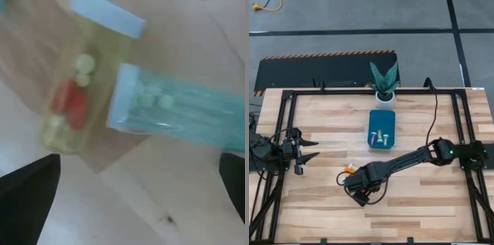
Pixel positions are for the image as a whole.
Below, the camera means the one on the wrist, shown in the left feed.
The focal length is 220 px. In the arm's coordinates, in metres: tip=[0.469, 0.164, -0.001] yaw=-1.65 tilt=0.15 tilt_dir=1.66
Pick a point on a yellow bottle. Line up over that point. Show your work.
Yellow bottle: at (72, 102)
Where the gripper would land: (141, 155)
Error right in the image: about -0.031 m
Error up in the image: about 0.030 m
Image right, in the arm's axes = (cos(yaw), sin(yaw)) = (cos(-1.65), sin(-1.65)) = (-0.079, -0.997)
Image up, in the arm's axes = (-sin(yaw), cos(yaw)) = (0.997, -0.079)
Move = error right * image right + error up * image up = -0.031 * (-0.079, -0.997) + 0.030 * (0.997, -0.079) = (0.032, 0.029) m
Goal = tip + move = (0.469, 0.164) + (0.032, 0.029) = (0.501, 0.193) m
Length of the move = sqrt(0.032^2 + 0.029^2) = 0.043 m
Lined up already (within 0.02 m)? 0.043 >= 0.02, so no
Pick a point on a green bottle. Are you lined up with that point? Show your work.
Green bottle: at (194, 118)
Where the gripper would land: (141, 155)
Error right in the image: about 0.021 m
Error up in the image: about 0.027 m
Image right, in the arm's axes = (cos(yaw), sin(yaw)) = (cos(-1.65), sin(-1.65)) = (-0.079, -0.997)
Image up, in the arm's axes = (-sin(yaw), cos(yaw)) = (0.997, -0.079)
Move = error right * image right + error up * image up = 0.021 * (-0.079, -0.997) + 0.027 * (0.997, -0.079) = (0.025, -0.023) m
Goal = tip + move = (0.469, 0.164) + (0.025, -0.023) = (0.494, 0.141) m
Length of the move = sqrt(0.025^2 + (-0.023)^2) = 0.034 m
Lined up (within 0.02 m)? 0.034 >= 0.02, so no
